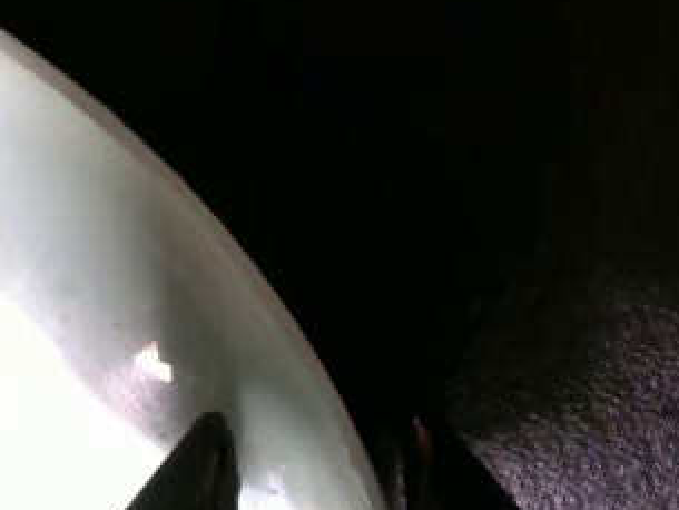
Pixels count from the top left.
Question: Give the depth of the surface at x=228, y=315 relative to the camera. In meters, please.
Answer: Close to 0.091 m.

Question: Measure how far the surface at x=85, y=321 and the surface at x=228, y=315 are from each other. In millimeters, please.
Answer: The distance is about 20 mm.

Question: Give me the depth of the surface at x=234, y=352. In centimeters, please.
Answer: Its depth is about 9.2 cm.

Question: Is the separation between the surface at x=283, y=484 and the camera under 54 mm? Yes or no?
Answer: No

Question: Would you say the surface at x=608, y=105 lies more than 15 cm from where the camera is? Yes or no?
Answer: No

